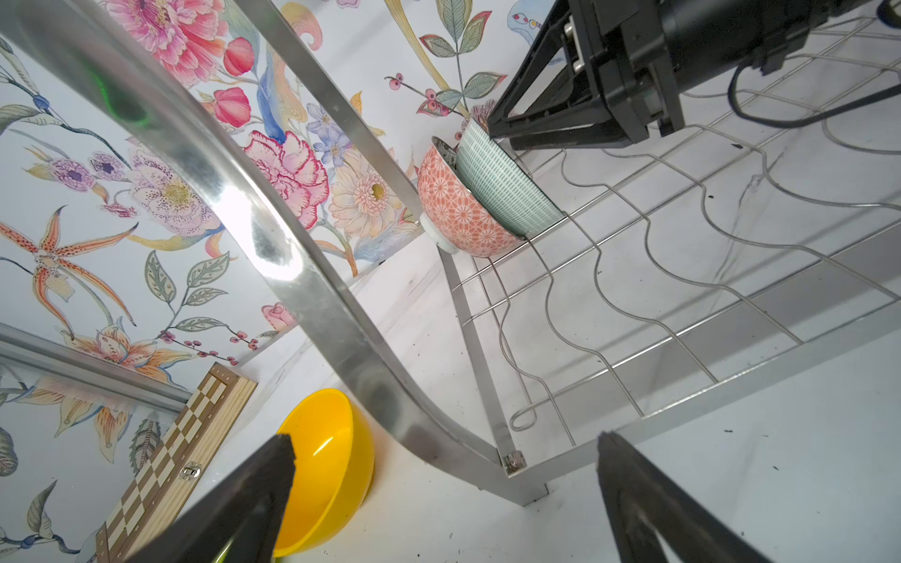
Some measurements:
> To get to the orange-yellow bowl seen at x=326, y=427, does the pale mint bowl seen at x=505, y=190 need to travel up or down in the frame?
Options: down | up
down
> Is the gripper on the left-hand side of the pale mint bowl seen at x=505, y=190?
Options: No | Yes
Yes
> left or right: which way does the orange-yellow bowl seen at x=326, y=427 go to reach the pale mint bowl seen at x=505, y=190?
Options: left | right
right
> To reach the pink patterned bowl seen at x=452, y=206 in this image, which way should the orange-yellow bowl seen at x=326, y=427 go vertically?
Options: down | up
up
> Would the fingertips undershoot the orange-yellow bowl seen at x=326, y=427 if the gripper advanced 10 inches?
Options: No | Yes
No
